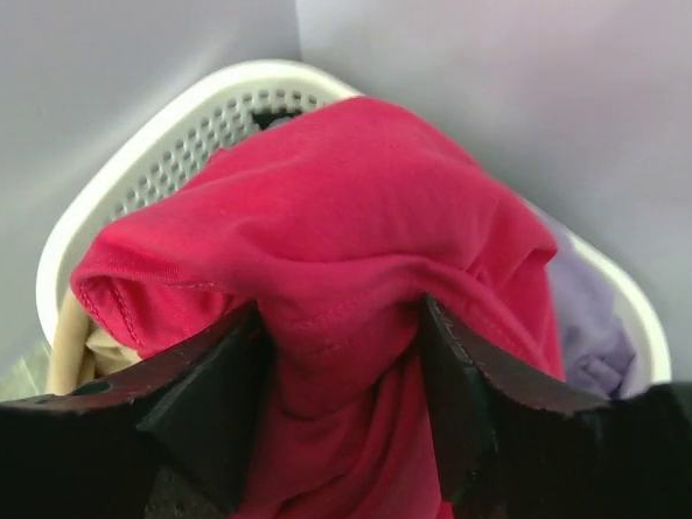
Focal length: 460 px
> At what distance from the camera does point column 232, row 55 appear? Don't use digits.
thirty-two centimetres
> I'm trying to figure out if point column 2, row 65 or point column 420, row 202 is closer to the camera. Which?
point column 420, row 202
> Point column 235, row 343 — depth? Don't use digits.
eleven centimetres
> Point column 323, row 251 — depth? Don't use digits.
twelve centimetres
